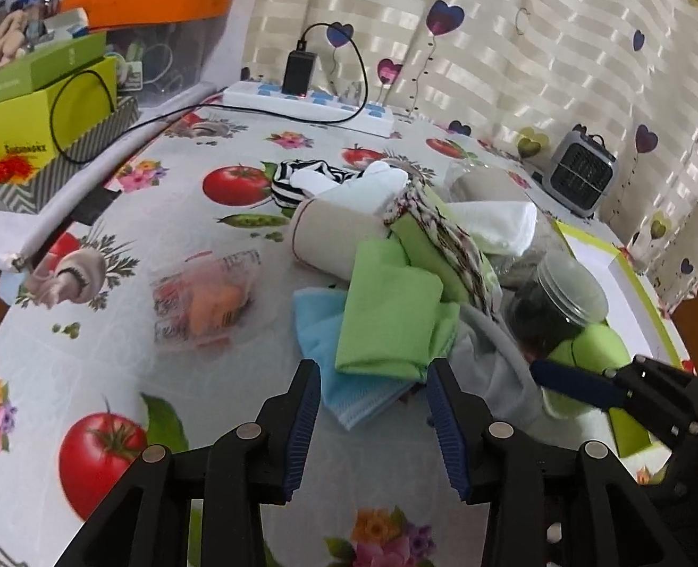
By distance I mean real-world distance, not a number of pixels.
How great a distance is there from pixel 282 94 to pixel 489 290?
39.9 cm

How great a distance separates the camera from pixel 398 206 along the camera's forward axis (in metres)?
0.188

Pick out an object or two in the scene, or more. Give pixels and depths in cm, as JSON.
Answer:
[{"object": "beige roll", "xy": [333, 236], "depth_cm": 20.3}, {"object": "blue cloth", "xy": [320, 327], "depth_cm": 17.5}, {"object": "plastic packet", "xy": [202, 303], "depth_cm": 16.8}, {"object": "small heater", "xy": [580, 178], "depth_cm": 43.9}, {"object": "power strip", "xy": [314, 103], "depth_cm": 41.1}, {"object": "folded green cloth", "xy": [391, 324], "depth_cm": 15.5}]

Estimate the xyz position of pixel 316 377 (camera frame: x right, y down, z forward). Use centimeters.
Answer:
(-1.2, 3.3, 11.3)

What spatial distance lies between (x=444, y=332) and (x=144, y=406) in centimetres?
16.2

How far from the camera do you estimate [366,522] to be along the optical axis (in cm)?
12.9

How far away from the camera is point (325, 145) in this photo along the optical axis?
374 millimetres

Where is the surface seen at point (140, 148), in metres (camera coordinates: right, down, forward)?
(-0.266, -0.168, 0.327)

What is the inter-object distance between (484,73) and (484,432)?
23.09 inches

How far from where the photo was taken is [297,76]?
399 mm

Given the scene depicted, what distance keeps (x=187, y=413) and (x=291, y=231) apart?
12.7 cm

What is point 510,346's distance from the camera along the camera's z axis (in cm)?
15.9

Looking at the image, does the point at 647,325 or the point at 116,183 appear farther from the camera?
the point at 647,325

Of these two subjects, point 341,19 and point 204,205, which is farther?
point 341,19

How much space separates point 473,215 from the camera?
0.237 metres

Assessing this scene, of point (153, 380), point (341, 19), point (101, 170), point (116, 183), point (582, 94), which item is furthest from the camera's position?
point (582, 94)

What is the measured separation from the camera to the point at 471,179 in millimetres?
288

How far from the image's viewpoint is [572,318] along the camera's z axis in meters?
0.189
